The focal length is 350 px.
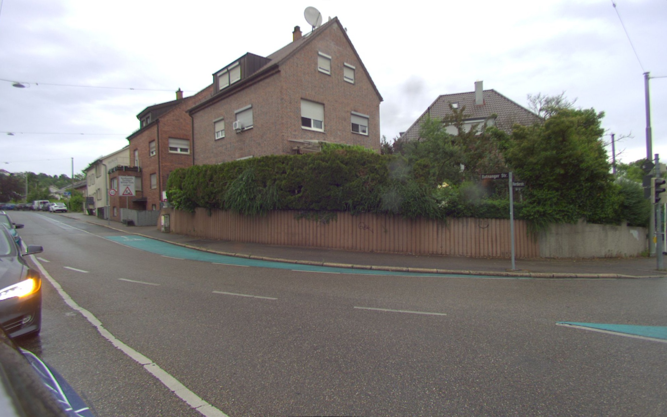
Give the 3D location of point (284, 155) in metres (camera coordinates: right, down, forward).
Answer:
(-2.27, -2.62, 18.05)

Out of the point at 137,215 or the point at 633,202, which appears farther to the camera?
the point at 137,215

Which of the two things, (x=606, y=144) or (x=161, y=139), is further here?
(x=161, y=139)

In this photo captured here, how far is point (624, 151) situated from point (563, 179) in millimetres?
3144

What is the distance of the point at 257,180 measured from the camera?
15.5 metres

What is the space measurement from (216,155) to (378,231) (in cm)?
1336

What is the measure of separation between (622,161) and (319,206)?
484 inches

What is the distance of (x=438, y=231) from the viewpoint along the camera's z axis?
46.6ft

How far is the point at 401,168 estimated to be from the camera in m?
14.0

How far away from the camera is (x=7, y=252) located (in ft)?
15.2

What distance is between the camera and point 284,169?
1520cm

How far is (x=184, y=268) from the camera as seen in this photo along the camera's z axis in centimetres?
1031

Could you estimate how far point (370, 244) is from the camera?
14.5 metres

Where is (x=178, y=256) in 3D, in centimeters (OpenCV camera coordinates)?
(-567, 181, 1312)

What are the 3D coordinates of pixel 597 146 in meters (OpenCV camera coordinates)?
(11.04, -2.44, 14.22)

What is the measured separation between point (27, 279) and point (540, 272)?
1132 cm

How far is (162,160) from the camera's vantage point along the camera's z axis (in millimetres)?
29323

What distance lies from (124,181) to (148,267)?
21.9m

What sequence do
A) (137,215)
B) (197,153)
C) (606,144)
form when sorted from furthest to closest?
(137,215) > (197,153) > (606,144)

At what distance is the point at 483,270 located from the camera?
10327 millimetres

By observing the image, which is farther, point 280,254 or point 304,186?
point 304,186

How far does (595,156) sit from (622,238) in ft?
17.3

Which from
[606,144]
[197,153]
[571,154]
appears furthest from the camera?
[197,153]
